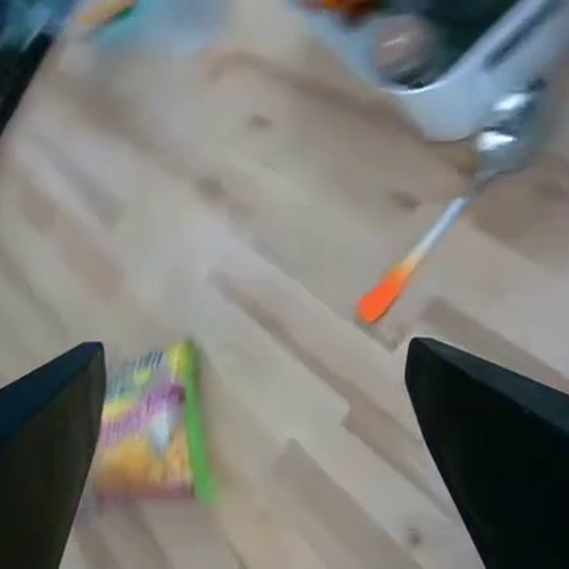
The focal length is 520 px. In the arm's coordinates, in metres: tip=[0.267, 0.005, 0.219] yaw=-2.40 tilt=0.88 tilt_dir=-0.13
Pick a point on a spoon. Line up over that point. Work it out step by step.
Spoon: pixel (511, 139)
Where the gripper would land: (493, 403)
Error right in the image ≈ 0.030 m
Error up in the image ≈ 0.145 m
Image right, in the arm's axes = (cos(yaw), sin(yaw)) = (cos(-2.40), sin(-2.40)) = (-0.737, -0.675)
Image up, in the arm's axes = (-sin(yaw), cos(yaw)) = (0.675, -0.737)
Move = error right × image right + error up × image up = 0.030 × (-0.737, -0.675) + 0.145 × (0.675, -0.737) = (0.076, -0.127) m
New position = tip + move = (0.267, 0.005) + (0.076, -0.127) = (0.343, -0.122) m
Distance to move = √(0.076² + (-0.127)²) = 0.148 m
Lined up to begin with (within 0.02 m)? 0.148 ≥ 0.02, so no
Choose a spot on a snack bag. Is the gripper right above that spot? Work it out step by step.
Snack bag: pixel (149, 465)
Where the gripper would land: (493, 403)
Error right in the image ≈ -0.204 m
Error up in the image ≈ -0.039 m
Image right, in the arm's axes = (cos(yaw), sin(yaw)) = (cos(-2.40), sin(-2.40)) = (-0.737, -0.675)
Image up, in the arm's axes = (-sin(yaw), cos(yaw)) = (0.675, -0.737)
Move = error right × image right + error up × image up = -0.204 × (-0.737, -0.675) + (-0.039) × (0.675, -0.737) = (0.124, 0.166) m
New position = tip + move = (0.267, 0.005) + (0.124, 0.166) = (0.391, 0.171) m
Distance to move = √(0.124² + 0.166²) = 0.207 m
Lined up (within 0.02 m)? 0.207 ≥ 0.02, so no
